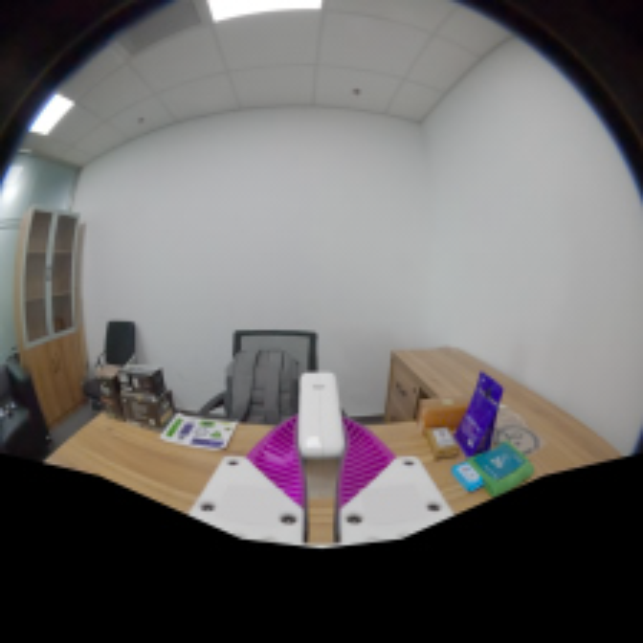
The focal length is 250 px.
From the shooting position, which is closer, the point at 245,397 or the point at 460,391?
the point at 460,391

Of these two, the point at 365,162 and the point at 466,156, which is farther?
the point at 365,162

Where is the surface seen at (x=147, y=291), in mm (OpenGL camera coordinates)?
(-1306, 220, -1543)

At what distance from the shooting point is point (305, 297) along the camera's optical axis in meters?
1.651

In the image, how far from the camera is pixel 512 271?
3.016 feet

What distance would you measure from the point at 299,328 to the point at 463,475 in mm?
1397

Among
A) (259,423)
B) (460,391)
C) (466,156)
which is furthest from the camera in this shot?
(466,156)

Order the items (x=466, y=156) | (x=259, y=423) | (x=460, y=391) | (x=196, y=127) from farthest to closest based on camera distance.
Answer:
1. (x=196, y=127)
2. (x=466, y=156)
3. (x=259, y=423)
4. (x=460, y=391)

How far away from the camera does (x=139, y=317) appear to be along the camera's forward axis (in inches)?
61.59

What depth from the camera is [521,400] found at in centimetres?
68.0

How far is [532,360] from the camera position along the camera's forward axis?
0.788 m

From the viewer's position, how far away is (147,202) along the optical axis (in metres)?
1.429

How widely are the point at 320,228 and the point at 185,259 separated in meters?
0.965

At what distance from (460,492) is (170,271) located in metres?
1.939

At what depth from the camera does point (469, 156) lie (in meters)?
1.054

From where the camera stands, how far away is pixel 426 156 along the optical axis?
5.087ft

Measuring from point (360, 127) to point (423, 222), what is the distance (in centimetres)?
89.4

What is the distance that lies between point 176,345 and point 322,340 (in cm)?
108.2

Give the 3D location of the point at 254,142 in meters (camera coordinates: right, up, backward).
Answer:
(-0.497, 1.306, -1.442)

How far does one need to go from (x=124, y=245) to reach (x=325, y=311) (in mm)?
1701

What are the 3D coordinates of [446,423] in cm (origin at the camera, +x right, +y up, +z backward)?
(33.6, -27.8, -57.8)

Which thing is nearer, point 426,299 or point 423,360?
point 423,360

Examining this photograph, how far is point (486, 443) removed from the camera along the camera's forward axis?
0.446 m
